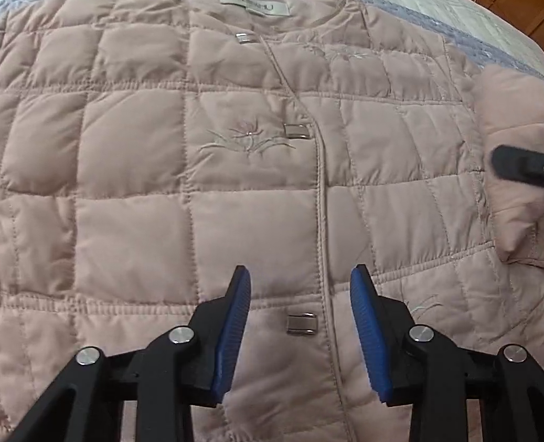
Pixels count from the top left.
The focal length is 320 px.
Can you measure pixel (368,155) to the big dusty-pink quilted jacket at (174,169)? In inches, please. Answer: Around 4.2 inches.
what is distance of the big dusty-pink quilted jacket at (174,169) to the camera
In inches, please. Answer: That's 5.5 inches.
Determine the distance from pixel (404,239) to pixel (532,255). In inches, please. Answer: Estimated: 4.8 inches.
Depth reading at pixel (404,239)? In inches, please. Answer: About 6.5 inches from the camera.
